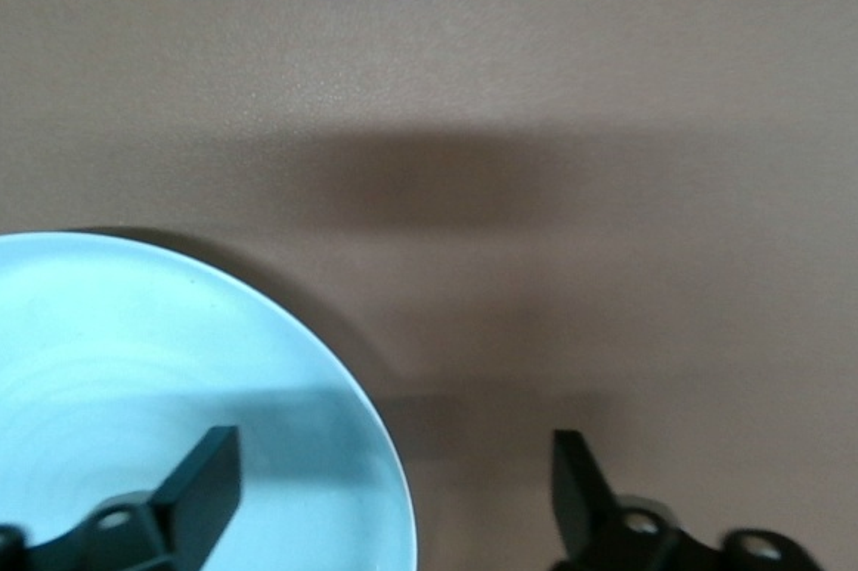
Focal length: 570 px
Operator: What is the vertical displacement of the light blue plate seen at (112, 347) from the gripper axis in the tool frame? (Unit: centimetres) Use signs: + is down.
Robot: -2.8
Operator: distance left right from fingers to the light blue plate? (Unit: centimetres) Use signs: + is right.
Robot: -8.5
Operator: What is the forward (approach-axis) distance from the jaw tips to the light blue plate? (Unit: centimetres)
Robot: 0.6
